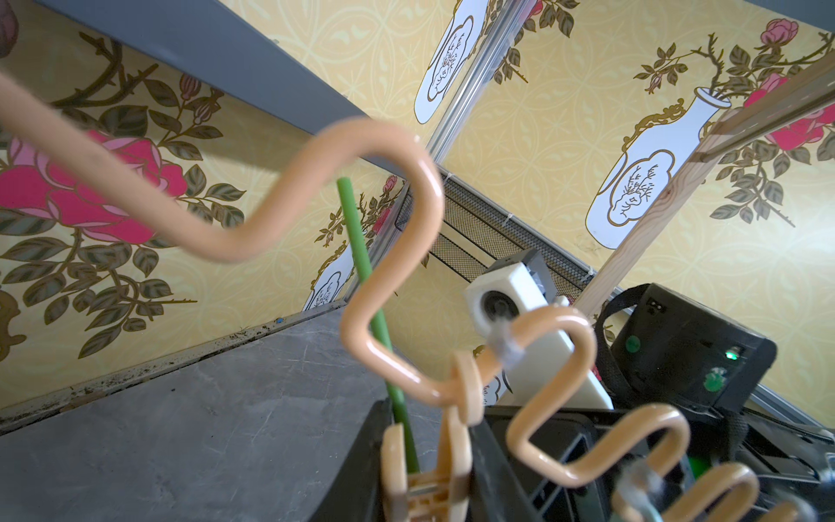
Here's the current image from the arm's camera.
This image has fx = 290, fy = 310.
The side-to-side move that centers the gripper on the beige clip @ (430, 495) is 0.1 inches to the right.
